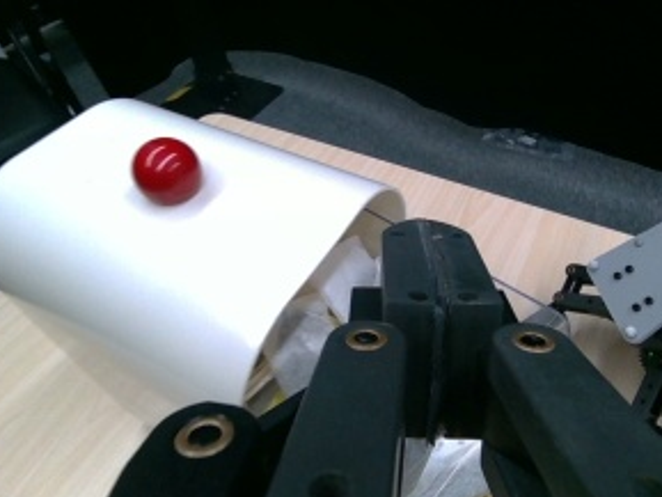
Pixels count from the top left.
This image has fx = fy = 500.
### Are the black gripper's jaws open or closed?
Closed together

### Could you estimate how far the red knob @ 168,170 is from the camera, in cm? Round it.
The depth is 19 cm.

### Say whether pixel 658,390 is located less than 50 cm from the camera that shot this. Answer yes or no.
yes

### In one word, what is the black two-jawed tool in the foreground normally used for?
Gripping

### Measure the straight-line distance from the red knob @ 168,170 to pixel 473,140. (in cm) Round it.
~140 cm

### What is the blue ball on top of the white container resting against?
The ball is red, not blue, and just sits on the white surface.

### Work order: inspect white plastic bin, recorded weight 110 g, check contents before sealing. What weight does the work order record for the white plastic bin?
110 g

